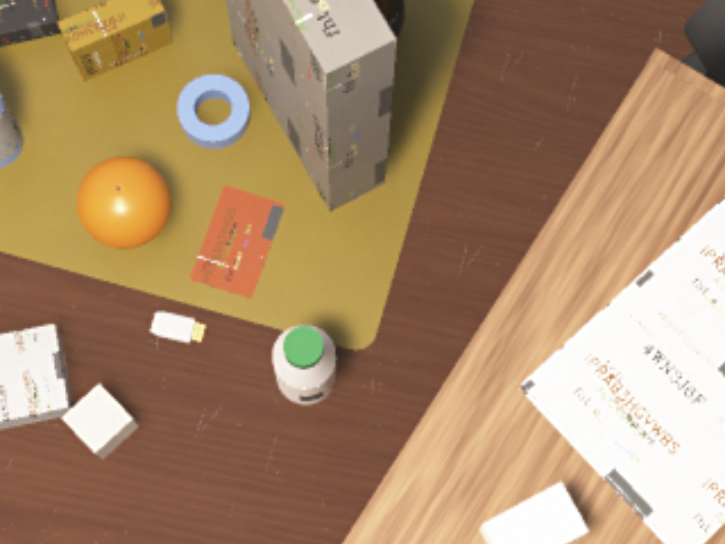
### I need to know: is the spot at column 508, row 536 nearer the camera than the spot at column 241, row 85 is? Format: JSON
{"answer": true}

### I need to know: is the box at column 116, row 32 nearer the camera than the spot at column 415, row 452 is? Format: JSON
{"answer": false}

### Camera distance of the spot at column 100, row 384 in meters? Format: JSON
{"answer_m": 1.28}

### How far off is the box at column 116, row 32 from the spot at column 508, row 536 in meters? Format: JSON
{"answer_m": 0.64}

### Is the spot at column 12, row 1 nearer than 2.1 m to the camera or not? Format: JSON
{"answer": true}

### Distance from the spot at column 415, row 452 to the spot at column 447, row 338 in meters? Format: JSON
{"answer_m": 0.44}

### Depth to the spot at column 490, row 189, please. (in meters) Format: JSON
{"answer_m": 1.33}

